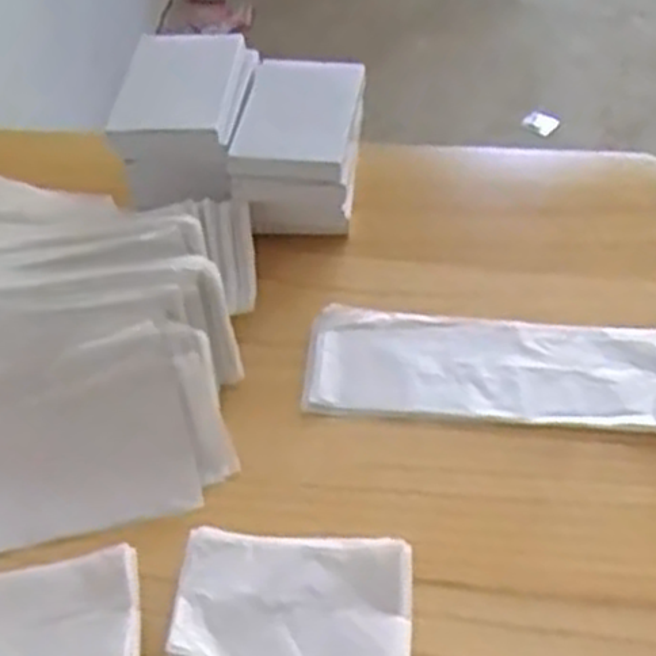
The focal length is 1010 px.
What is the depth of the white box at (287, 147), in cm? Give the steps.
Opposite edges: (295, 60), (295, 234)
Physical size: about 13.8 cm
Size in pixels = 234 - 60 = 174 px
Distance from the camera = focal length * physical size / size in pixels = 1010 * 13.8 / 174 = 80.1 cm
